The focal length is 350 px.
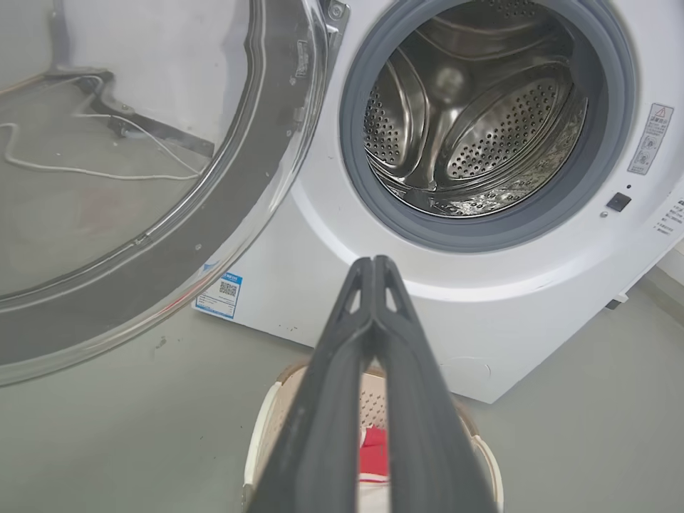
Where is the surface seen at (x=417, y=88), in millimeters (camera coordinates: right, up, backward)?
(159, 359, -723)

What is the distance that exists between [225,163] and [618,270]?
1.697 ft

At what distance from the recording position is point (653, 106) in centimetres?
34.4

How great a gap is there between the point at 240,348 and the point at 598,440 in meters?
0.81

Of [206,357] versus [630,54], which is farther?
[206,357]

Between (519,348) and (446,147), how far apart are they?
0.47 m

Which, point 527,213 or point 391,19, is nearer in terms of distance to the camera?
point 391,19

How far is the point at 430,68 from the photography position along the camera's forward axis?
70.0cm

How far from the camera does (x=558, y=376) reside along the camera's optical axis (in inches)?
33.68

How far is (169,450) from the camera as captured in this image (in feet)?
1.67

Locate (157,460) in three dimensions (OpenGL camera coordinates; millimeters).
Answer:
(-248, -274, -494)

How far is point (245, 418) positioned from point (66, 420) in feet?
0.77

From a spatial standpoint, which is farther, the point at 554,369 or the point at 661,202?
the point at 554,369

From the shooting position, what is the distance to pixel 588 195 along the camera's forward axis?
16.43 inches

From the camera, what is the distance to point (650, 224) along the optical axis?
40.3 centimetres

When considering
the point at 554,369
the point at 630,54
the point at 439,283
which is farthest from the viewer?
the point at 554,369

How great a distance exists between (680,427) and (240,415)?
1.15 meters

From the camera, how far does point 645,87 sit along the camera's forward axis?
33.6cm

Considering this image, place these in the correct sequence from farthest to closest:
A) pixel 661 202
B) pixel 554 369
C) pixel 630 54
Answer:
pixel 554 369
pixel 661 202
pixel 630 54

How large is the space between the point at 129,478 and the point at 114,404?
109 millimetres

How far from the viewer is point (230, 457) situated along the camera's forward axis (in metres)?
0.52

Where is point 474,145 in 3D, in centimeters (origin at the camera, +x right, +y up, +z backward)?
(30.2, 25.5, -77.1)

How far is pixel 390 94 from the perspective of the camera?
738 mm
